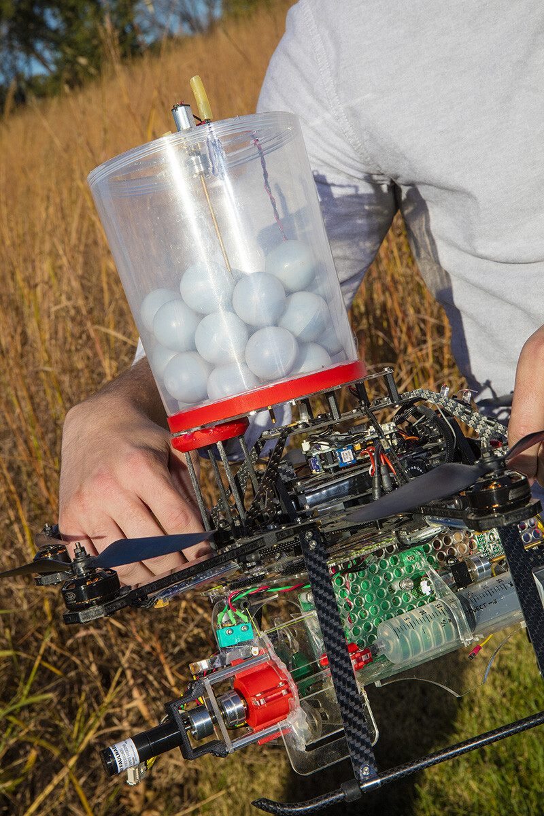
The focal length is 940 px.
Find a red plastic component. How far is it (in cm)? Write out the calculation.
Pixel: (268, 396)
Edge pixels: (170, 425), (365, 366)
Apparent size = sqrt((365 - 170)**2 + (425 - 366)**2) = 204 px
True size ~ 11.8 cm
Distance = focal length * true size / apparent size = 940 * 11.8 / 204 = 54.4 cm
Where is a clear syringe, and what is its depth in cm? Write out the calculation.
Pixel: (445, 617)
Edge pixels: (379, 650), (515, 595)
Apparent size = sqrt((515 - 379)**2 + (650 - 595)**2) = 147 px
True size ~ 9.1 cm
Distance = focal length * true size / apparent size = 940 * 9.1 / 147 = 58.2 cm
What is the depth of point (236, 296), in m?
0.552
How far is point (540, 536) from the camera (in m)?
0.582
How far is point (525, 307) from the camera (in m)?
0.804
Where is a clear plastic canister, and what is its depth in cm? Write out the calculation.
Pixel: (225, 258)
Edge pixels: (188, 130), (262, 387)
Apparent size = sqrt((262 - 188)**2 + (387 - 130)**2) = 267 px
True size ~ 16.5 cm
Distance = focal length * true size / apparent size = 940 * 16.5 / 267 = 58.1 cm
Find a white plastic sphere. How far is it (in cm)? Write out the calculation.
Pixel: (221, 338)
Edge pixels: (215, 364), (228, 311)
Apparent size = sqrt((228 - 215)**2 + (364 - 311)**2) = 55 px
True size ~ 3.2 cm
Distance = focal length * true size / apparent size = 940 * 3.2 / 55 = 54.7 cm
